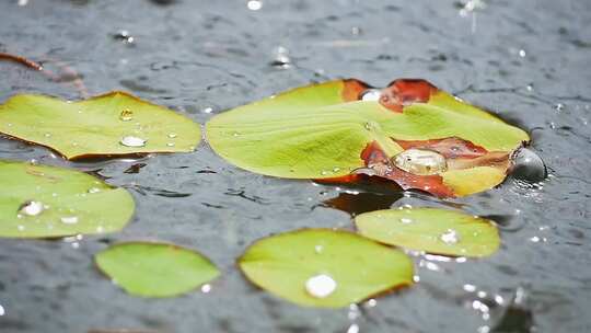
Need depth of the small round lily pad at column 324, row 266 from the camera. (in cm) 27.1
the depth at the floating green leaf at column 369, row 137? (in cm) 31.2
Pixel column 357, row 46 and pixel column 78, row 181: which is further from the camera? pixel column 357, row 46
